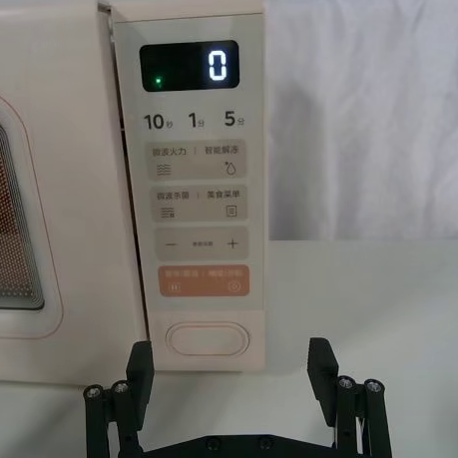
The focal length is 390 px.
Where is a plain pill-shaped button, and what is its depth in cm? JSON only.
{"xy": [209, 338], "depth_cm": 27.3}
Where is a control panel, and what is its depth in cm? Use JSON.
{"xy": [193, 180], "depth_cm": 23.1}
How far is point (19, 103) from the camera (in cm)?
22.2
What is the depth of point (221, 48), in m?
0.20
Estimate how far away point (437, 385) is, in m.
0.28
